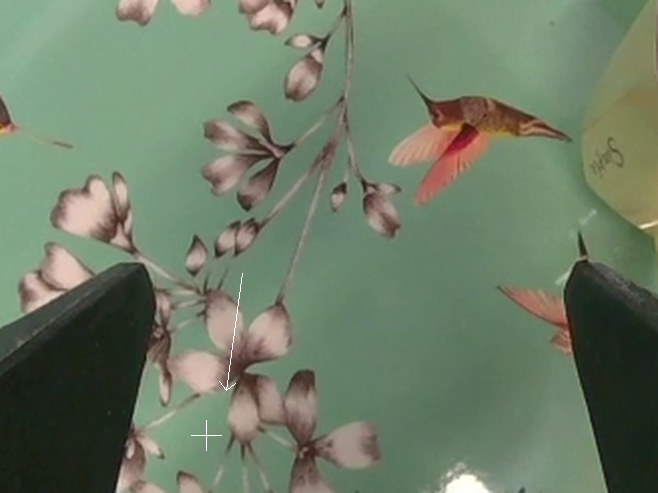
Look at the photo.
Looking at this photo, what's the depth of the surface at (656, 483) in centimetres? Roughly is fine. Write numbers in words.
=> eleven centimetres
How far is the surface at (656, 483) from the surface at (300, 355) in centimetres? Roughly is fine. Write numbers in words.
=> twenty centimetres
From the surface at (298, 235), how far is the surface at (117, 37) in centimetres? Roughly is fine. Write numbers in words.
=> eleven centimetres
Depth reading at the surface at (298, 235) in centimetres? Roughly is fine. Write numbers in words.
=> thirty-one centimetres
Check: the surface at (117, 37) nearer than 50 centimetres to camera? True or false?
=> true
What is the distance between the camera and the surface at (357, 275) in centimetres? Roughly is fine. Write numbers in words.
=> thirty-one centimetres
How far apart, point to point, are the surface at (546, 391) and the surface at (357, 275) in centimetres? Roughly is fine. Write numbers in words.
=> eight centimetres
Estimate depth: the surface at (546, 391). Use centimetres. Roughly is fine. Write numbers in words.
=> thirty centimetres
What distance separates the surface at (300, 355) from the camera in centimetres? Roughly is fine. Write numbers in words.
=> thirty centimetres
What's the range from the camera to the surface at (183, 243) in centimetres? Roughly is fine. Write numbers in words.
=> thirty-one centimetres
